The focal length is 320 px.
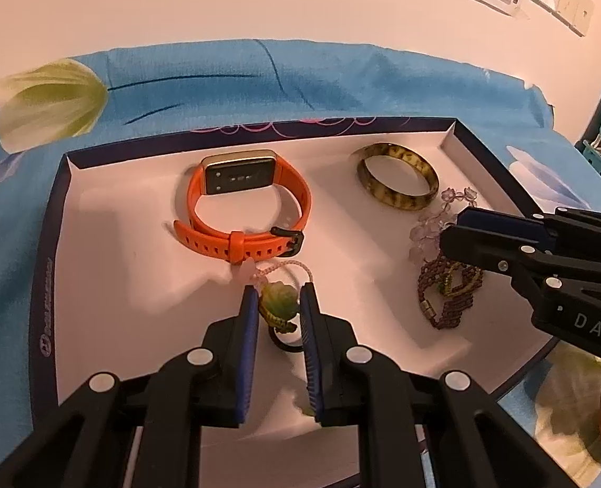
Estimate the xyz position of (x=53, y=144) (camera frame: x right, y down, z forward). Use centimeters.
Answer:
(-18.1, -6.9, 17.8)

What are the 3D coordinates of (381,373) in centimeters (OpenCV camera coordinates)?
(2.1, 3.3, 7.5)

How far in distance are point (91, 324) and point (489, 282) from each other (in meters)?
0.220

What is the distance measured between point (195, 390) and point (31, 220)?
158mm

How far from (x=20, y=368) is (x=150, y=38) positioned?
0.259m

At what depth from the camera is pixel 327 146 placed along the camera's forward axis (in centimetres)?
21.3

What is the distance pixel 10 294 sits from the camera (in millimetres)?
115

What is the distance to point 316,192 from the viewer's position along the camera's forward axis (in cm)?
19.5

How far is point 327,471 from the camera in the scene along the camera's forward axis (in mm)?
106

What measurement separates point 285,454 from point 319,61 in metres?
0.296

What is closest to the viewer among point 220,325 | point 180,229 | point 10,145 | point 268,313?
point 220,325

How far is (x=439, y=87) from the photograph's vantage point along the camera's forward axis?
12.82 inches

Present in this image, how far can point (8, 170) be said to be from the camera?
159 millimetres

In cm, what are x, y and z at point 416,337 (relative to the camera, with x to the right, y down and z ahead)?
(5.8, 4.7, 15.0)

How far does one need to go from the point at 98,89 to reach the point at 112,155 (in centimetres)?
10.7

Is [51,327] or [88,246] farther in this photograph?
[88,246]

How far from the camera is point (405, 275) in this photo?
171mm

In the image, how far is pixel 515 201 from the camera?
0.206 metres

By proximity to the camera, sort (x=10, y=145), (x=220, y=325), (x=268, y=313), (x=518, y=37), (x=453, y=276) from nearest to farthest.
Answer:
(x=220, y=325), (x=268, y=313), (x=453, y=276), (x=10, y=145), (x=518, y=37)

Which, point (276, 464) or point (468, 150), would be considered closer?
point (276, 464)

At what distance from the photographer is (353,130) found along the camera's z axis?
21.4 centimetres

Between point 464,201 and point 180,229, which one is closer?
point 180,229

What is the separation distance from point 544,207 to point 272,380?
28.2 cm
